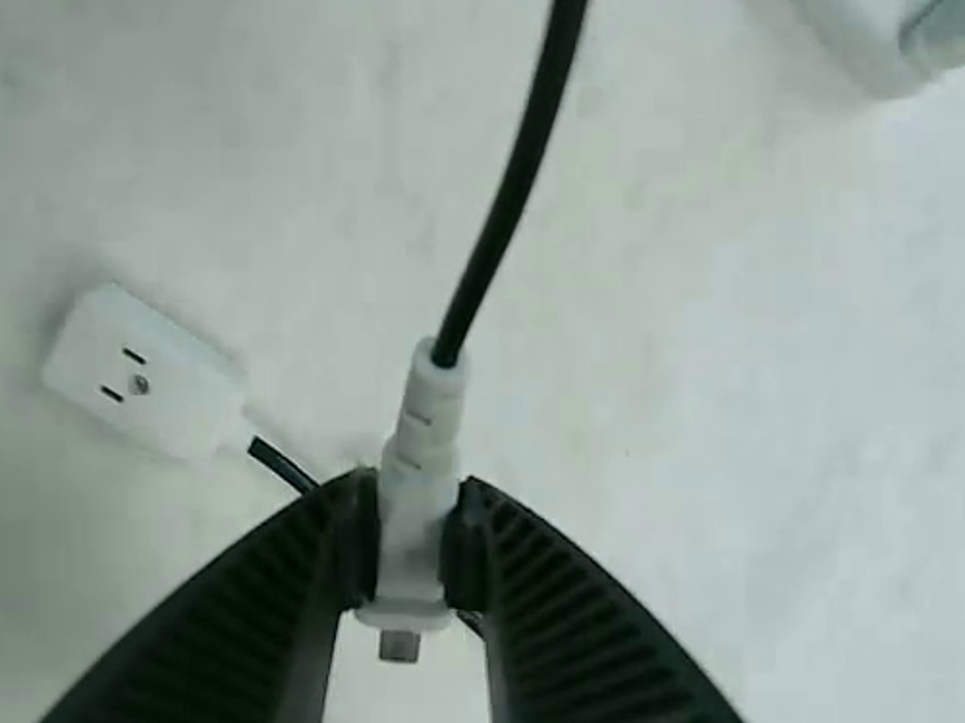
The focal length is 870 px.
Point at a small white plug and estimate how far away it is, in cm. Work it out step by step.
Pixel: (137, 371)
Endpoints: (64, 325), (247, 437)
Apparent span = sqrt((247 - 64)**2 + (437 - 325)**2) = 215 px
True span ~ 5.6 cm
Distance = focal length * true span / apparent span = 870 * 5.6 / 215 = 22.7 cm
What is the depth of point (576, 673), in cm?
9.3
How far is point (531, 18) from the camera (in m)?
0.23
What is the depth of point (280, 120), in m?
0.23
